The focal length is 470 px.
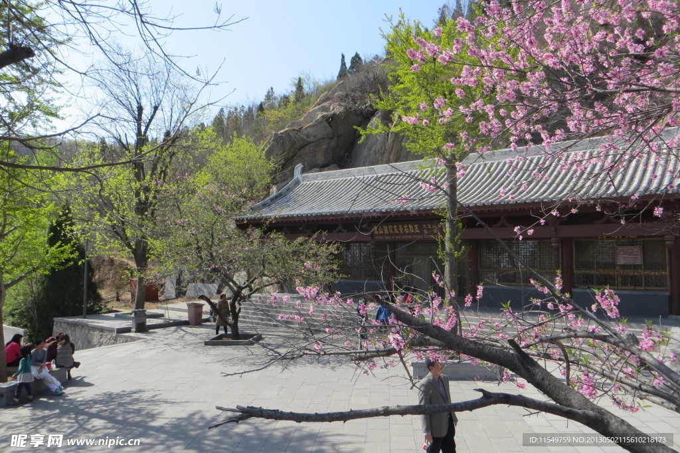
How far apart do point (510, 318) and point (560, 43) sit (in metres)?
3.63

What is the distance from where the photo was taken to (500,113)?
8.23m

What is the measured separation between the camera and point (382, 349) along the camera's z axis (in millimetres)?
2352

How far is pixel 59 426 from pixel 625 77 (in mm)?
8258

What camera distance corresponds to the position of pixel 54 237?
18.5m

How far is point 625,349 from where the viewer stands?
7.29 ft

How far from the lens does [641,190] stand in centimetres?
1094

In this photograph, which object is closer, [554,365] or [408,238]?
[554,365]

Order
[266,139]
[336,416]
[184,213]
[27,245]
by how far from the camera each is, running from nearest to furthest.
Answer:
[336,416], [27,245], [184,213], [266,139]

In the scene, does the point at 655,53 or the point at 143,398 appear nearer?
the point at 655,53

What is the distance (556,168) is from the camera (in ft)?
45.0

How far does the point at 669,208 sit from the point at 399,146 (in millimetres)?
19465

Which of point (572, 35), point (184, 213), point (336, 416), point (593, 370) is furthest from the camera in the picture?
point (184, 213)

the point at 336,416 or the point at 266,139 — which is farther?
the point at 266,139

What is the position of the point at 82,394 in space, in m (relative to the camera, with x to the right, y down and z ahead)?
(-4.54, 2.96, 8.21)

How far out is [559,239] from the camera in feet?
43.8

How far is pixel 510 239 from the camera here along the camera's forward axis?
47.0ft

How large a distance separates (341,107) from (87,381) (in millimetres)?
26199

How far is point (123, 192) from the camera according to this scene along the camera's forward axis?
17.3m

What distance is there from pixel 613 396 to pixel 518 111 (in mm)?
3979

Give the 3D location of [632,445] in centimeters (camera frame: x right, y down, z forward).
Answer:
(113, 85, 181)

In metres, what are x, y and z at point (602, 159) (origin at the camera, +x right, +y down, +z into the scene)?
(3.28, -0.83, 5.83)

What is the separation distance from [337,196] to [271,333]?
6898mm
